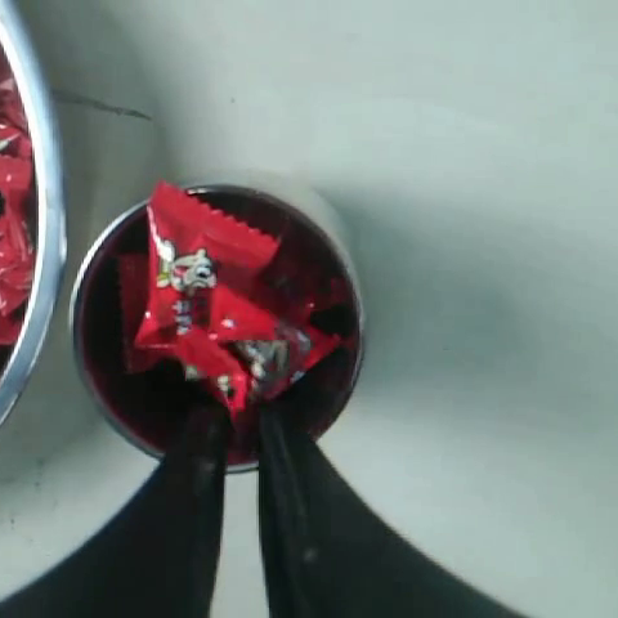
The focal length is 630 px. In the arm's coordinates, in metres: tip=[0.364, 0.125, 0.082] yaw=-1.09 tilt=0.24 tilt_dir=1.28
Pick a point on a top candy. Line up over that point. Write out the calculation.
Top candy: at (196, 303)
Going straight down, the gripper lands at: (290, 321)
Offset right in the picture ~ -0.013 m
Offset up in the picture ~ 0.026 m
Picture right, in the arm's axes = (cos(yaw), sin(yaw)) = (cos(-1.09), sin(-1.09)) = (0.462, -0.887)
Picture up, in the arm's axes = (-sin(yaw), cos(yaw)) = (0.887, 0.462)
Move = offset right * picture right + offset up * picture up = -0.013 * (0.462, -0.887) + 0.026 * (0.887, 0.462) = (0.017, 0.024) m
New position = tip + move = (0.364, 0.125) + (0.017, 0.024) = (0.381, 0.149) m
Distance to move = sqrt(0.017**2 + 0.024**2) = 0.029 m
Lined up already (within 0.02 m)? 0.029 >= 0.02, so no
